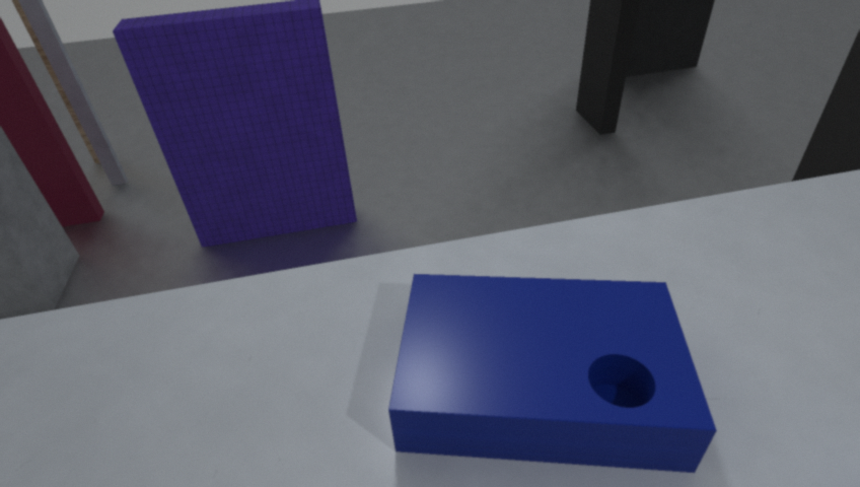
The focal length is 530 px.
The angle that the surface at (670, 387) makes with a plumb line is 90 deg.
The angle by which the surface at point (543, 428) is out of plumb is 0 deg.
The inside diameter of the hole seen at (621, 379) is 46 mm.
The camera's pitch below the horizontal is 39 deg.
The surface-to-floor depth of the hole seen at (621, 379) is 37 mm.
